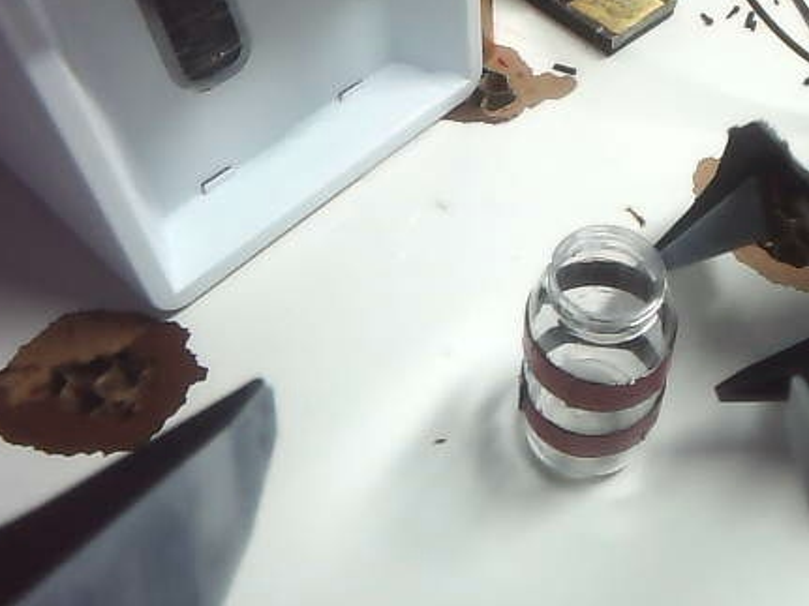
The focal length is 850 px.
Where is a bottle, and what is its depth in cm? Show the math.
Location: (599, 329)
Edges: (524, 337), (667, 367)
Size in the image = √((667 − 524)² + (367 − 337)²) = 146 px
Physical size ≈ 5.6 cm
Distance = focal length × physical size ÷ size in the image = 850 × 5.6 ÷ 146 = 32.6 cm
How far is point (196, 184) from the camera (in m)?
0.468
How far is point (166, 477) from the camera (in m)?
0.079
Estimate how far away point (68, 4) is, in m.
0.330
